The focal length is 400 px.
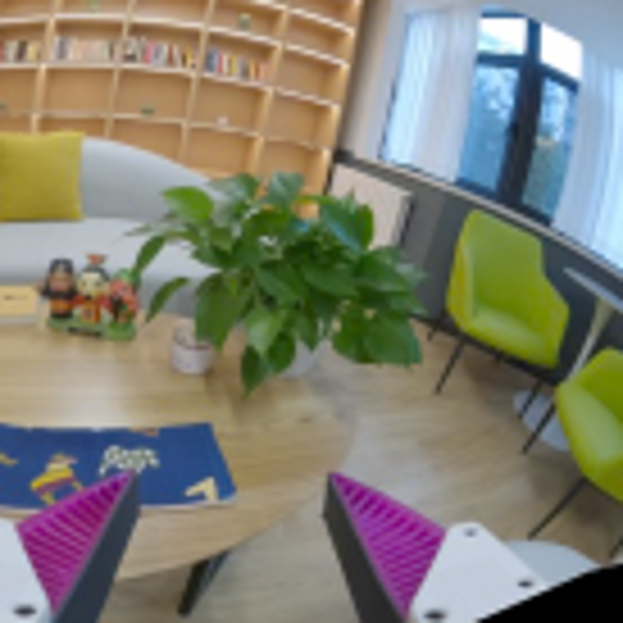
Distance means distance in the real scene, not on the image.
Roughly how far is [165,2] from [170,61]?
0.520 metres

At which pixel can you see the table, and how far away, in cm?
(2,375), 46.5 cm

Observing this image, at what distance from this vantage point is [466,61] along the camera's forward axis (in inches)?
92.43

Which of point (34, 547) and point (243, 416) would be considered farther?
point (243, 416)

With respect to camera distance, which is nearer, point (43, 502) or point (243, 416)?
point (43, 502)

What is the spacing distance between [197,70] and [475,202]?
2108mm

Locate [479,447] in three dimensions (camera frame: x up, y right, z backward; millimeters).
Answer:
(-551, 730, -1495)

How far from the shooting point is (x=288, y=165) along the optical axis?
10.736 ft

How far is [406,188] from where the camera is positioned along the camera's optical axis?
8.756 ft

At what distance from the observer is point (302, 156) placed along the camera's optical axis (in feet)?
10.797

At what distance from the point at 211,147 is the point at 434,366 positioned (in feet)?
7.538

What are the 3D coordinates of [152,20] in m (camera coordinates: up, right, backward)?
(2.077, -0.986, -2.059)

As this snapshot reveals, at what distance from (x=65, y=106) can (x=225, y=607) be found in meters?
3.107

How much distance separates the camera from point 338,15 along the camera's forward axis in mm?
2714

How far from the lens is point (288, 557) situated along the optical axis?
0.851 metres

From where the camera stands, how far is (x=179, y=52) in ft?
7.912

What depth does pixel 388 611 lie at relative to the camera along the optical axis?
74 mm

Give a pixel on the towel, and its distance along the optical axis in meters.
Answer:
(47, 452), 0.384 meters

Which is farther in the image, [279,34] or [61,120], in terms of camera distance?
[279,34]
